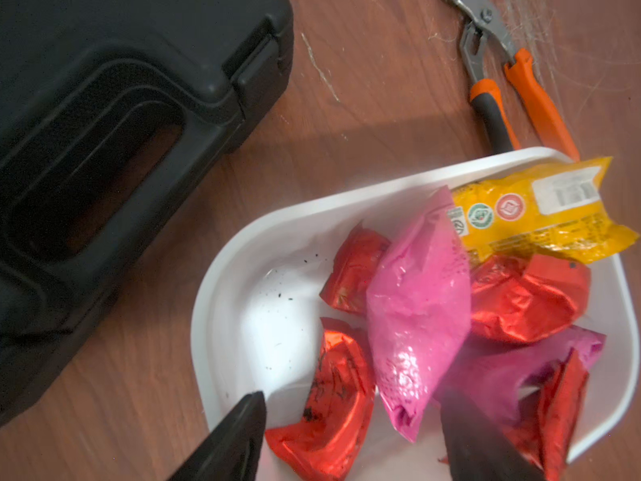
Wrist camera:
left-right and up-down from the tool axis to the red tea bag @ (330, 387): 0.015 m left; 0.050 m down
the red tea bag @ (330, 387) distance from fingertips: 0.067 m
